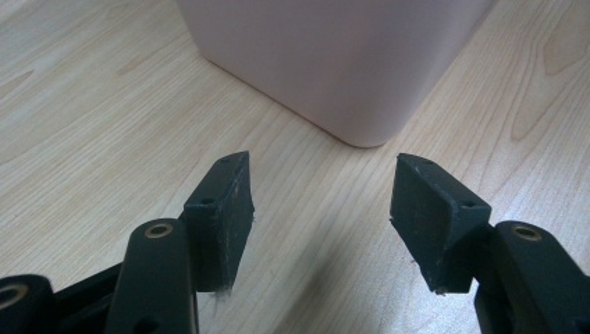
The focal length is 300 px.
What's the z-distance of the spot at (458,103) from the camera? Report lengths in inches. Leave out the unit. 7.0
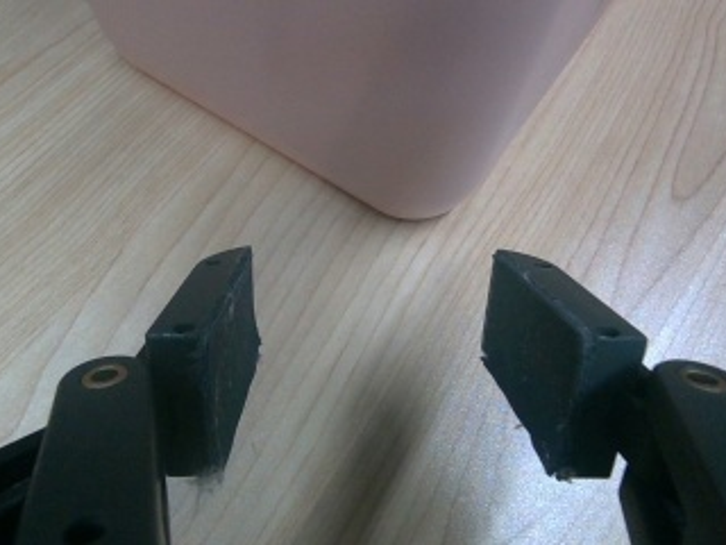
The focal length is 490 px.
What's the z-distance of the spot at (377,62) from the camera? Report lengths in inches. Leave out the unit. 4.0
